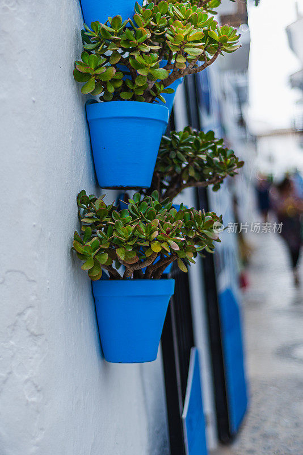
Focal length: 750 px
The real-world length of the jade plant at 141,236 comes to approximately 0.28 m.
The blue flower pot at 126,141 measures 0.18 m across.
Relative to the camera, the blue flower pot at 126,141 sits at a depth of 1.52 m.
The camera is separated from the jade plant at 141,236 by 1.42 m.
